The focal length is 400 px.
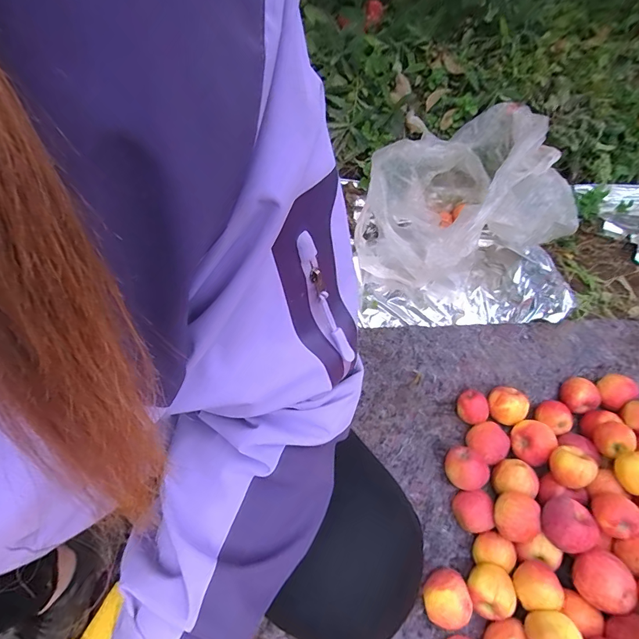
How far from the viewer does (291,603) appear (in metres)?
0.322

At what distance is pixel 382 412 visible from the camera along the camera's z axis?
33.74 inches

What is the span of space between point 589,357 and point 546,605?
1.722ft

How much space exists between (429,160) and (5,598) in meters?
1.185

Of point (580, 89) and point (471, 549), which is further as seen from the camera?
point (580, 89)

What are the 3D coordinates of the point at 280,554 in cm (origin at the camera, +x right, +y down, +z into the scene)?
(-2.7, 16.0, 27.2)

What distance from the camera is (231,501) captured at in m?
0.265

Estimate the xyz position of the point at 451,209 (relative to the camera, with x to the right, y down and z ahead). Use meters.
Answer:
(0.399, -0.334, 1.211)

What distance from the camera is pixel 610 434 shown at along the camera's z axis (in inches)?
29.18

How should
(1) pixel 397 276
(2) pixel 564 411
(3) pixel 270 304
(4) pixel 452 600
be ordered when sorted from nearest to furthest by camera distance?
1. (3) pixel 270 304
2. (4) pixel 452 600
3. (2) pixel 564 411
4. (1) pixel 397 276

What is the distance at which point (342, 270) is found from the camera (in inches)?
9.61

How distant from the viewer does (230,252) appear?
0.174m

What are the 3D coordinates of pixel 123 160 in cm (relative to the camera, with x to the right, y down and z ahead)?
(-5.3, -4.3, 10.7)

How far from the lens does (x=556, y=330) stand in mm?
932

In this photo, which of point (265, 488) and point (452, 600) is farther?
point (452, 600)

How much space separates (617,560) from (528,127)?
0.943 m

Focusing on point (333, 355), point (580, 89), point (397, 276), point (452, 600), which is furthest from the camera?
point (580, 89)

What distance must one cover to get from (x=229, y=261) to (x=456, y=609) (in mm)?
709

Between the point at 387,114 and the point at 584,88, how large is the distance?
57.4cm

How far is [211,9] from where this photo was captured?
0.116 metres

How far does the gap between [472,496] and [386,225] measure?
631mm

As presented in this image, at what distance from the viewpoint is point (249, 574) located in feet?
0.847

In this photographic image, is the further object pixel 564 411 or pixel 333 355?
pixel 564 411
